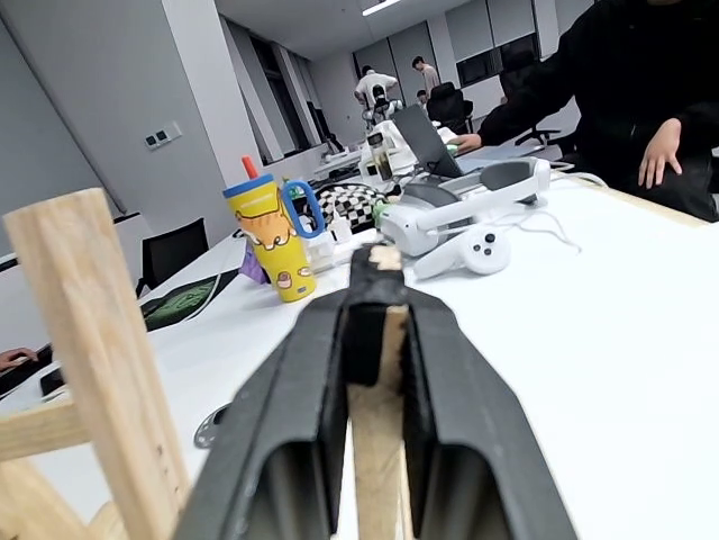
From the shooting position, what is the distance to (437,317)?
0.249 ft

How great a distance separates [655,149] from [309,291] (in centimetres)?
107.2

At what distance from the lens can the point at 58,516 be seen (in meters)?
0.219

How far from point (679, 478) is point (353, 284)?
22.4 cm

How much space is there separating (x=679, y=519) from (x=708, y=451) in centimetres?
4.7

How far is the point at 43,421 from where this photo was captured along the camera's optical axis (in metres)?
0.188

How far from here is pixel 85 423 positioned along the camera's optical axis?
0.531 ft

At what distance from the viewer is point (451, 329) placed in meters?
0.073

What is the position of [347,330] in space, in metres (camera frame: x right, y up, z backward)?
(-0.003, -0.008, -0.068)

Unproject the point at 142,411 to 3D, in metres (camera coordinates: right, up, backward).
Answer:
(-0.111, -0.062, -0.173)

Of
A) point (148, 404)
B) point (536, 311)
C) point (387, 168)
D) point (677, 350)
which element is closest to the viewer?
point (148, 404)

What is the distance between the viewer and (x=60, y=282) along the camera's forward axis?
0.459 feet

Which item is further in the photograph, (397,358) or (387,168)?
(387,168)

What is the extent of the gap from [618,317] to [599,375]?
0.076 meters

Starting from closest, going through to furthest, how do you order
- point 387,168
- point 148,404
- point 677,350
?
point 148,404
point 677,350
point 387,168

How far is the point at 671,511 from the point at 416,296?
0.197m

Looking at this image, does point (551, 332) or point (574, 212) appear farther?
point (574, 212)

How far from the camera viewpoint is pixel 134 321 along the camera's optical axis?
0.556ft

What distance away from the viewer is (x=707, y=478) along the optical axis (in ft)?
0.562

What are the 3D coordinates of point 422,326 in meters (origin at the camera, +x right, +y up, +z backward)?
(0.013, -0.008, -0.072)

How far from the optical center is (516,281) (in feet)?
1.323

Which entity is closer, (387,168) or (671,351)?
(671,351)

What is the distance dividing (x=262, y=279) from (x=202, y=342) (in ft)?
0.693
